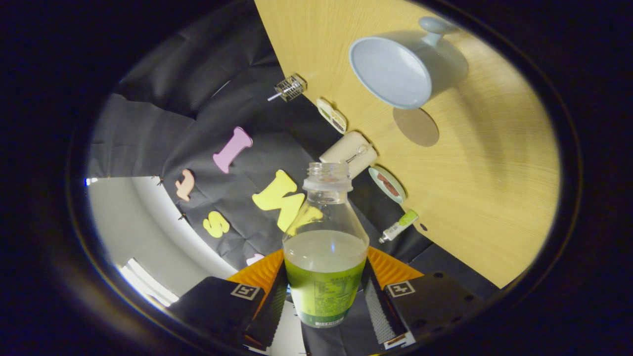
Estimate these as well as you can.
<question>Tell me how far it is between point (x=294, y=126) and point (x=424, y=270).
(A) 175.1 centimetres (B) 115.7 centimetres (C) 76.5 centimetres</question>
<answer>B</answer>
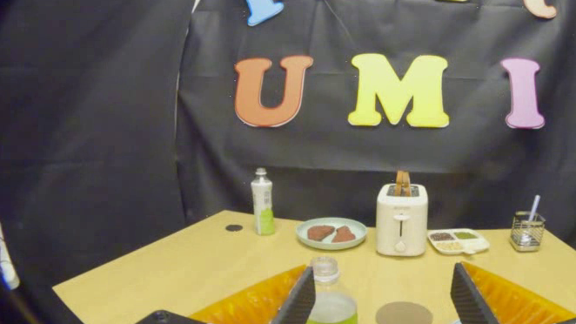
<question>Tell me how far it is between point (x=472, y=194) and point (x=284, y=216).
(A) 65.9 centimetres (B) 21.4 centimetres (C) 37.6 centimetres (D) 12.2 centimetres</question>
<answer>A</answer>
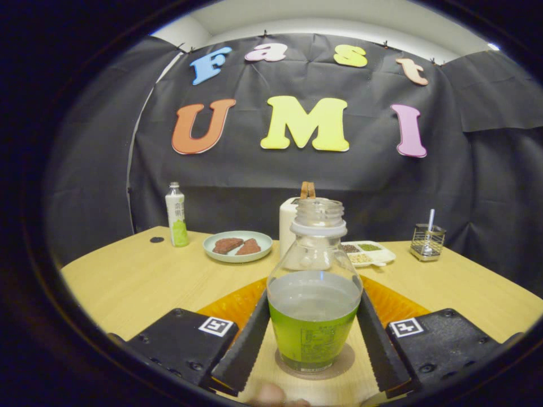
<question>Tell me how far it is between point (x=348, y=274) and point (x=239, y=308).
(A) 11.9 centimetres (B) 7.6 centimetres (C) 3.1 centimetres (D) 4.9 centimetres</question>
<answer>B</answer>
